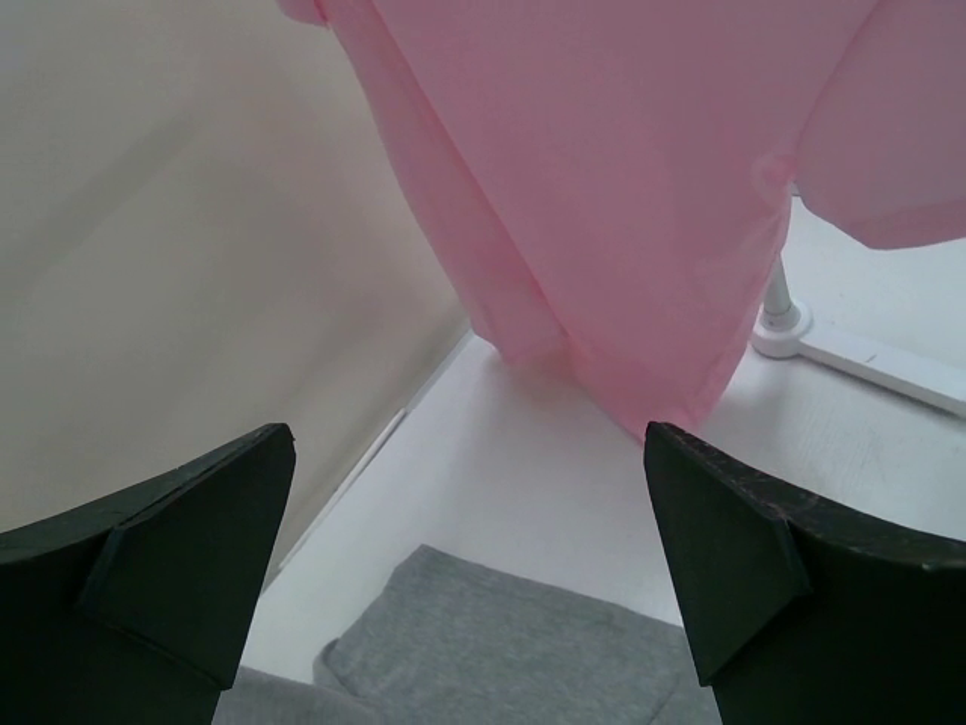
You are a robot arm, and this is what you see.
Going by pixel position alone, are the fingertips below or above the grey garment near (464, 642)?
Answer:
above
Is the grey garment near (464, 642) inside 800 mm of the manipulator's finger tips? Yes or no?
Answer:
yes
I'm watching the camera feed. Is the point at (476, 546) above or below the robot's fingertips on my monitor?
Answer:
below
